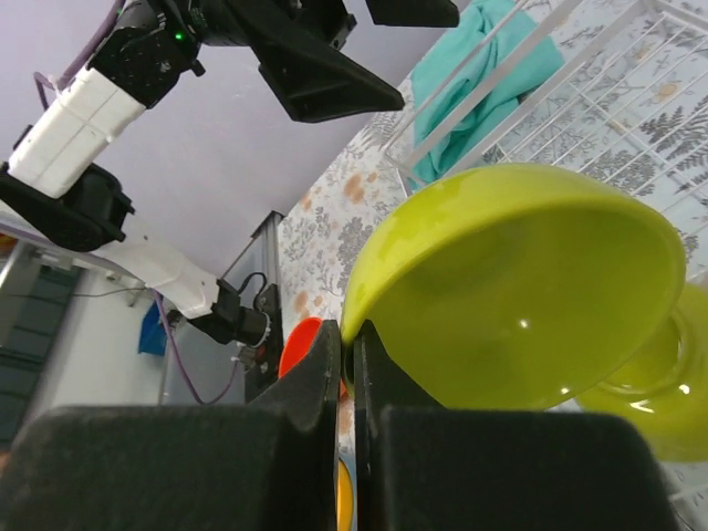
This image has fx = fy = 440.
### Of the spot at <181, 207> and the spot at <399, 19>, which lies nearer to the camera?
In the comparison between the spot at <181, 207> and the spot at <399, 19>, the closer to the camera is the spot at <399, 19>.

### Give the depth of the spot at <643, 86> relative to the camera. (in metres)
The camera depth at the spot at <643, 86> is 0.403 m.

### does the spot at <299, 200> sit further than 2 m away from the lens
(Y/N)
N

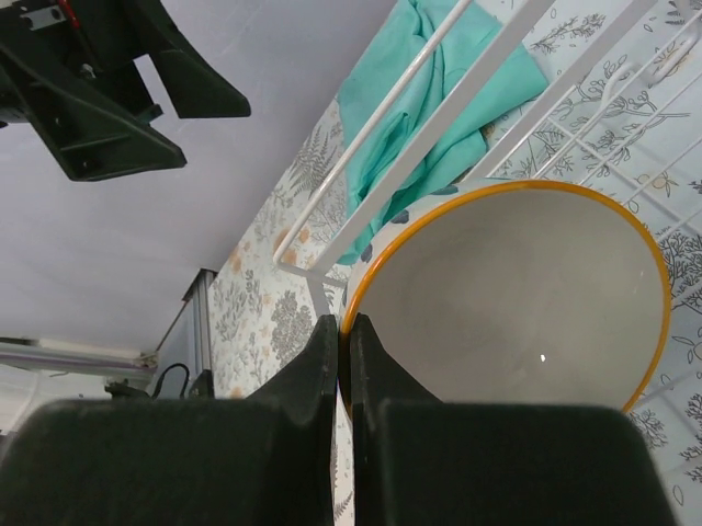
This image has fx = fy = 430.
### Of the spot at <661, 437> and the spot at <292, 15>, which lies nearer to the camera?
In the comparison between the spot at <661, 437> and the spot at <292, 15>, the closer to the camera is the spot at <661, 437>.

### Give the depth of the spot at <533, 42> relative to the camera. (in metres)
The camera depth at the spot at <533, 42> is 0.340 m.

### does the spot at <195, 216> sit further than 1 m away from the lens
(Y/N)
N

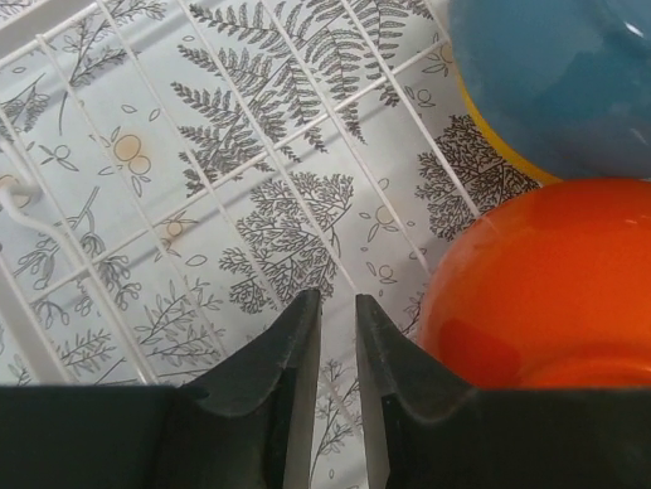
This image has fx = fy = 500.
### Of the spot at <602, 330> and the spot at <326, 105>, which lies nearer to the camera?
In the comparison between the spot at <602, 330> and the spot at <326, 105>, the closer to the camera is the spot at <602, 330>.

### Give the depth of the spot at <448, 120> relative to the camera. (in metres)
The camera depth at the spot at <448, 120> is 0.223 m.

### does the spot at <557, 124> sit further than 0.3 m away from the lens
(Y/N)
N

